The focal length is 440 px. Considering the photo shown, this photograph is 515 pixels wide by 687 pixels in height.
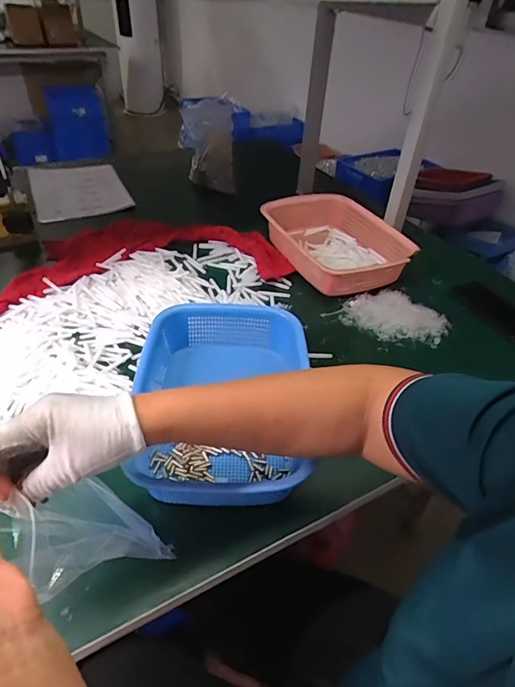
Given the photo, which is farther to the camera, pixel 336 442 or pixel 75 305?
pixel 75 305

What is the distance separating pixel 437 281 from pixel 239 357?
1.352ft

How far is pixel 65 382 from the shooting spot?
602 millimetres

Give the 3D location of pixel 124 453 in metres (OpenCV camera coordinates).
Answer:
(-0.103, 0.085, 0.342)

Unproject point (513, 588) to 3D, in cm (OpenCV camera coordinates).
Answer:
(13.1, 12.5, 22.6)

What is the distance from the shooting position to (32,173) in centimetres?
111.2

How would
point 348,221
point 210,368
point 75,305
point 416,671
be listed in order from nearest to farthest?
point 416,671 < point 210,368 < point 75,305 < point 348,221

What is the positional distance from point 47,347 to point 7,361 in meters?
0.055

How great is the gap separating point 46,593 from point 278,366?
421 millimetres

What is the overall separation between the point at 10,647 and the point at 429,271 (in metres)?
0.798

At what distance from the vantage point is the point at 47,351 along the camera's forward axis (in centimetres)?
64.5

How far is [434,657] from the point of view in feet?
0.793

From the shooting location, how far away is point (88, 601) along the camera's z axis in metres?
0.410

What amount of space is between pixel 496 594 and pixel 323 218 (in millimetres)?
830

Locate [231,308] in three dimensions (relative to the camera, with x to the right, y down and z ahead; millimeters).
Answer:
(-38, -49, 630)

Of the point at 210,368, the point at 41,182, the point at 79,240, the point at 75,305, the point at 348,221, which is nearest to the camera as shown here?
the point at 210,368

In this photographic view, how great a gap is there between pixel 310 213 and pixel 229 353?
0.436 metres

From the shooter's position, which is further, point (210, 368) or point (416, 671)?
point (210, 368)

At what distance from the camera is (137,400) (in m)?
0.363

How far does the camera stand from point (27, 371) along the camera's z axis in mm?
613

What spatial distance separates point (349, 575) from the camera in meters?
0.635

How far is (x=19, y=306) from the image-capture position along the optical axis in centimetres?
71.9
